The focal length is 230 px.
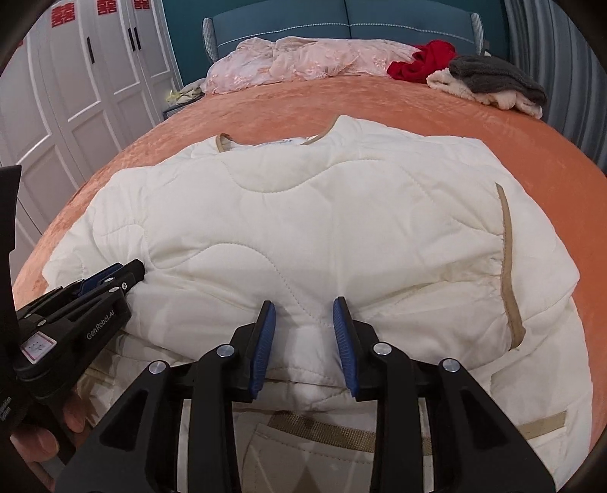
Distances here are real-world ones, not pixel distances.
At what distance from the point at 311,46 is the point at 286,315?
131.3 centimetres

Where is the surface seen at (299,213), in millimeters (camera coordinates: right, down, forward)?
(-2, -19, 134)

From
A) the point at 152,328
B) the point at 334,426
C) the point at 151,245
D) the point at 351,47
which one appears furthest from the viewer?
the point at 351,47

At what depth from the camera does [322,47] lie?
0.854 meters

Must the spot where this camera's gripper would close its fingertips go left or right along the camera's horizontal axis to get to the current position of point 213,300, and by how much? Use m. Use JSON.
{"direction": "left", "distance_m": 0.053}

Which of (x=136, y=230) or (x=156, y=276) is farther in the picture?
(x=136, y=230)

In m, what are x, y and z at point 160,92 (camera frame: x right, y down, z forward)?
(-1.119, -1.211, 1.279)

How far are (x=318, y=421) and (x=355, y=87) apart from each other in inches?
32.11

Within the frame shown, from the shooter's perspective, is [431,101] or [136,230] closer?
[136,230]

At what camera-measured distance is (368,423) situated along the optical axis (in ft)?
0.248

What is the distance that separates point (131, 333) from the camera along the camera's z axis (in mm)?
114

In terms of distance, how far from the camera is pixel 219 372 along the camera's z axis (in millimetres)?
63

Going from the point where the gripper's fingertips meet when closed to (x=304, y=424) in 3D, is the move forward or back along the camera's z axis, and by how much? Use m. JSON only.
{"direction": "back", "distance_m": 0.048}

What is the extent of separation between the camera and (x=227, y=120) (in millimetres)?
497

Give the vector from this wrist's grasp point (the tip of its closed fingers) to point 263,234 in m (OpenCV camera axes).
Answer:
(-0.024, -0.043, 0.005)

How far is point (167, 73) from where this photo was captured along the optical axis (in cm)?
128.1

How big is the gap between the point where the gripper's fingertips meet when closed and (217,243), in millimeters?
68

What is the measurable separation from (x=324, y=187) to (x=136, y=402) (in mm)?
137

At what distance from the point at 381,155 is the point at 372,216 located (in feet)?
0.147

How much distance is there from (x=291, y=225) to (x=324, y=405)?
96mm

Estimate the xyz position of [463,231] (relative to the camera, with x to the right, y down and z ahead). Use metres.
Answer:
(0.090, -0.008, 0.109)

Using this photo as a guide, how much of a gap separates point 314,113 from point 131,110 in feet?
4.899

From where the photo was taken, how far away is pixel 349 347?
0.079 metres

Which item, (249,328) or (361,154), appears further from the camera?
(361,154)

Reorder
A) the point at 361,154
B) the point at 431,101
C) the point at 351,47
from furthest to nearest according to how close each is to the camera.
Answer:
the point at 351,47
the point at 431,101
the point at 361,154

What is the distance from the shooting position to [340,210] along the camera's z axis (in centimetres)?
12.9

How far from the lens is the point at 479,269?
0.336 feet
